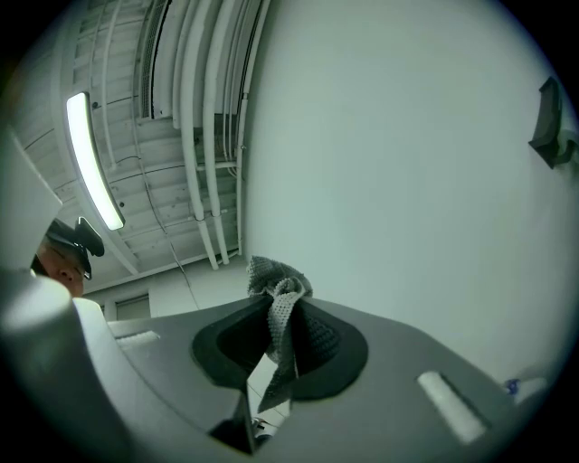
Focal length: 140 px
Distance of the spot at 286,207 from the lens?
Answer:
83.3 cm.
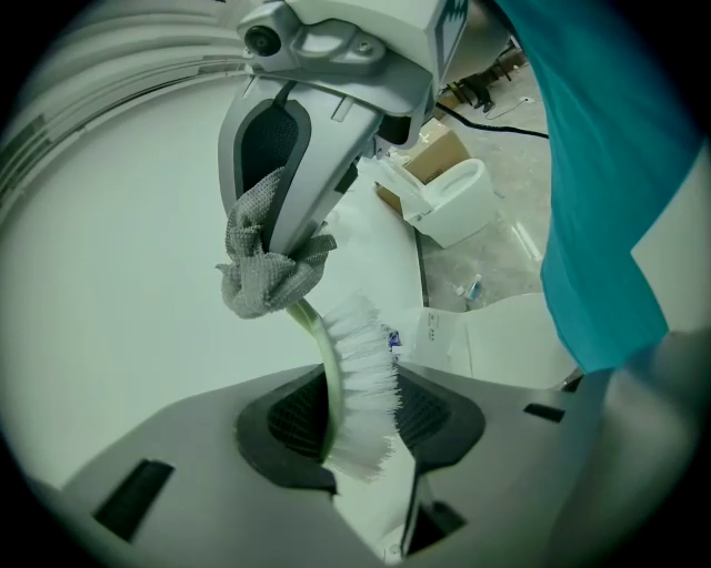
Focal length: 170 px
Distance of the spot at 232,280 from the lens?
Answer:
8.3 cm.
